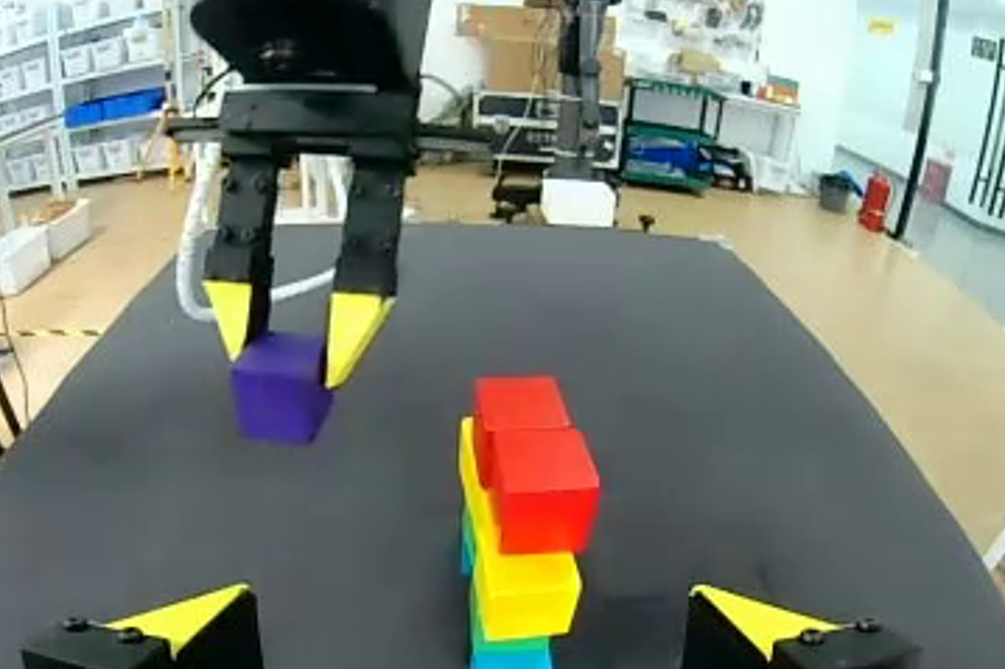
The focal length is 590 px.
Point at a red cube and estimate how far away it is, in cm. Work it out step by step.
Location: (547, 485)
Edge pixels: (544, 429), (544, 552)
Size in the image = 552 - 429 = 123 px
Actual size ≈ 4.1 cm
Depth = focal length × actual size / size in the image = 590 × 4.1 / 123 = 19.7 cm
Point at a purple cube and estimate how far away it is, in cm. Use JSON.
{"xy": [281, 368], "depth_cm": 20.1}
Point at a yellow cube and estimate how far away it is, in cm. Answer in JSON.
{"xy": [527, 592], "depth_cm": 18.2}
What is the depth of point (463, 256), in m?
0.62
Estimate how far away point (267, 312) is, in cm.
22.5
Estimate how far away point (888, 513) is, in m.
0.33
